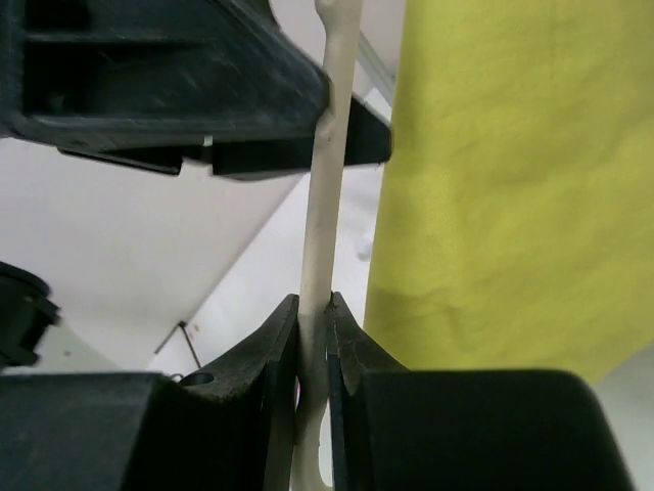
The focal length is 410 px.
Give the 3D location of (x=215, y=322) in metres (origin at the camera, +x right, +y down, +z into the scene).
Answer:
(-0.231, 0.150, 0.818)

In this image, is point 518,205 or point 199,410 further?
point 518,205

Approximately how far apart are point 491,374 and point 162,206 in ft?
2.78

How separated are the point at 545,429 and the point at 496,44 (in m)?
0.15

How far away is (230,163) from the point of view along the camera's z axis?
6.70 inches

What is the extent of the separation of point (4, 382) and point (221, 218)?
2.815 ft

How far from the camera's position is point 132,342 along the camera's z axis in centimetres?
85.9

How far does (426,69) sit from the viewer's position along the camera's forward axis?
146mm

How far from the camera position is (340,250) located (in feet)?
2.22

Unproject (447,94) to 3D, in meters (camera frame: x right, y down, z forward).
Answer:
(0.043, -0.056, 0.147)

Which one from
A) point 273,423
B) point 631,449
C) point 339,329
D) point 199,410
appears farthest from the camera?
point 631,449

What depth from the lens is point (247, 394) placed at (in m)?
0.06

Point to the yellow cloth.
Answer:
[511, 185]

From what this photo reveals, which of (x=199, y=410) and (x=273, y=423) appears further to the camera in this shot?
(x=273, y=423)

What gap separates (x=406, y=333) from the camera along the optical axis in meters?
0.16

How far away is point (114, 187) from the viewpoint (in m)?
0.75

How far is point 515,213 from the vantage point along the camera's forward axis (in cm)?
16.5

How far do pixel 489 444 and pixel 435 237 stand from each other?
0.13m
